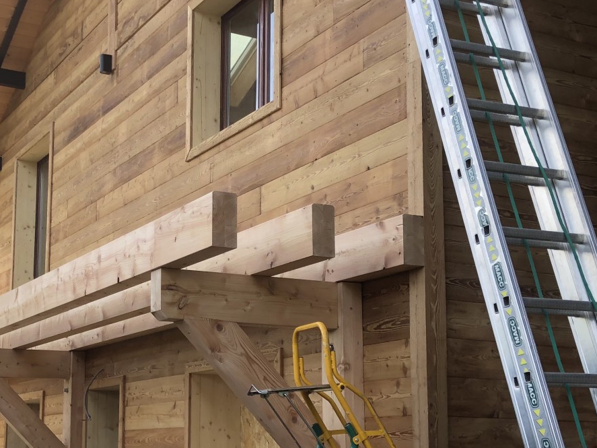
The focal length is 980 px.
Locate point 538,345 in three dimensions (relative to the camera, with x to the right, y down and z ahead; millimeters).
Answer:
(1224, 629, 5188)

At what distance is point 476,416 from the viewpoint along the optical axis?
16.1 feet

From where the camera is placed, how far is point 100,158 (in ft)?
28.9

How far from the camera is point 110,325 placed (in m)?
7.51

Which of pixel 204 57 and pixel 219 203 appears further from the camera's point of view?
pixel 204 57

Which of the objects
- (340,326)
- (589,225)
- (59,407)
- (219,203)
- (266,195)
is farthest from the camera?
(59,407)

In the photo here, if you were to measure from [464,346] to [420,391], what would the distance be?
0.36 metres

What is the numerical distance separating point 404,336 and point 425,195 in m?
0.71

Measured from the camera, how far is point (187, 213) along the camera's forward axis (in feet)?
14.7

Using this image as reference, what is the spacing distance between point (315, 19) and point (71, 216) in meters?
4.09

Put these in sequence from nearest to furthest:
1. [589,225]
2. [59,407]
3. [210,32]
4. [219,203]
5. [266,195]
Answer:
[589,225] < [219,203] < [266,195] < [210,32] < [59,407]

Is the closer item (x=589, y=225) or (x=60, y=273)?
(x=589, y=225)

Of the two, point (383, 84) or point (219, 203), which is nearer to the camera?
point (219, 203)

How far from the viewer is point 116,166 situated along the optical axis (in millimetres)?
8441

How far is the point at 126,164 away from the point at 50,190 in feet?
6.41

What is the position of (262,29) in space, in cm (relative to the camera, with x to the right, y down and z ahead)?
(-27, -137, 711)

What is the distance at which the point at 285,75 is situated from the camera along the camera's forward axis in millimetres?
6345

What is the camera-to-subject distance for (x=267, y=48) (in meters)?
7.07

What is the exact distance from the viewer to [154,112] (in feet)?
25.8

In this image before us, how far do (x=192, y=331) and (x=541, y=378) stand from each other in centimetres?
227

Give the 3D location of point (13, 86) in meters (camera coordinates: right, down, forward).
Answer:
(-3.22, -1.55, 10.96)

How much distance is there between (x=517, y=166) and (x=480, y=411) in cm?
189

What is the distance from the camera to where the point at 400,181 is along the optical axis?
5210 millimetres
